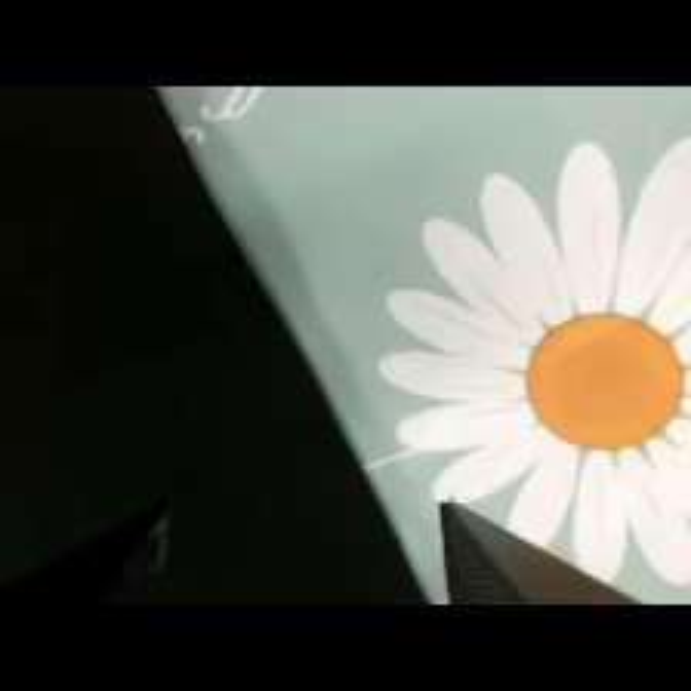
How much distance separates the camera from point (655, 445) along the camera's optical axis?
0.196 m

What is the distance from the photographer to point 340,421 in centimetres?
23.5

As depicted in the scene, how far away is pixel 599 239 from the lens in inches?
7.21

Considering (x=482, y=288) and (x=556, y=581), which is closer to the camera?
(x=556, y=581)

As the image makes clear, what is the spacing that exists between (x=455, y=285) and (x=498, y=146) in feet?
0.127

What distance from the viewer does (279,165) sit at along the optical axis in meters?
0.217

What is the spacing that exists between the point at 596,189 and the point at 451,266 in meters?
0.042

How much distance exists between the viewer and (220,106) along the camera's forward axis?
212mm

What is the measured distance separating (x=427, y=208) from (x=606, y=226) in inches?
1.87

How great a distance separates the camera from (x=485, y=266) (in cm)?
19.8

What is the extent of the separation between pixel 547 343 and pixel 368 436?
0.066 metres

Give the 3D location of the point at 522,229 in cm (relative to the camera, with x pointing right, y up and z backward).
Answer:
(6.0, 4.1, -19.0)

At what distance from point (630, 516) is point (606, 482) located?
13mm

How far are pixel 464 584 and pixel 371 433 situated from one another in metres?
0.068

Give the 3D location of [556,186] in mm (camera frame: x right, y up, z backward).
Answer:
(67, 51, -184)

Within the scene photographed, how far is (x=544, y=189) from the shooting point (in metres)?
0.186

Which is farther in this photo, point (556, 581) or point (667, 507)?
point (667, 507)

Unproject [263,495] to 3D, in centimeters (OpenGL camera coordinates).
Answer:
(-1.2, -3.7, -23.6)

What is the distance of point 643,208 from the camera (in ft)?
0.583

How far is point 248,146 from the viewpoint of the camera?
8.42 inches
